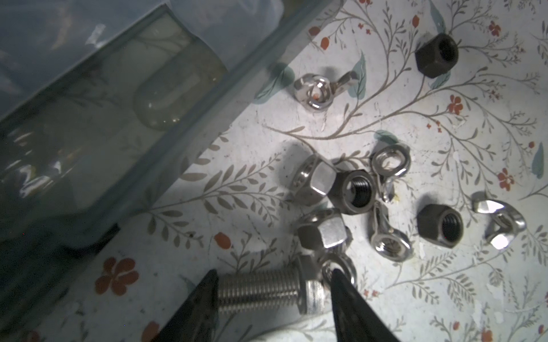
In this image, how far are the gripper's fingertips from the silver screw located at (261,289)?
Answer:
Approx. 8mm
